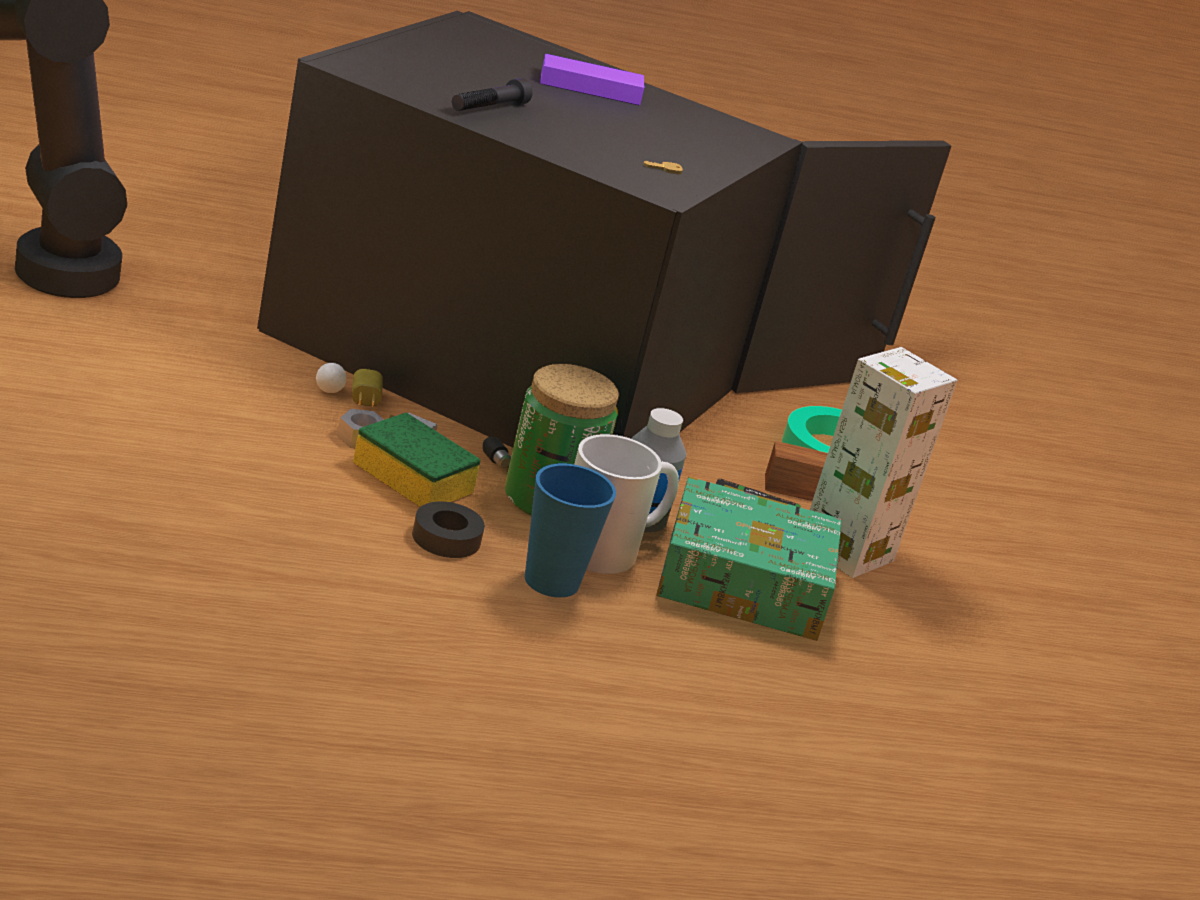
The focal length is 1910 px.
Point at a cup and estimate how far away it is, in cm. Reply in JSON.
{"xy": [565, 526], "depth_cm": 159.6}
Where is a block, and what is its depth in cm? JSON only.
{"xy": [592, 79], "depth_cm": 190.3}
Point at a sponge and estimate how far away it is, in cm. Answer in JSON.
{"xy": [416, 460], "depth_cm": 171.3}
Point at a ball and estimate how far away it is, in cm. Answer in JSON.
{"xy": [331, 378], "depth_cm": 184.6}
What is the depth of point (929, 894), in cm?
140.7
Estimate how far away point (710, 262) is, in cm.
181.7
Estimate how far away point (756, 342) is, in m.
2.033
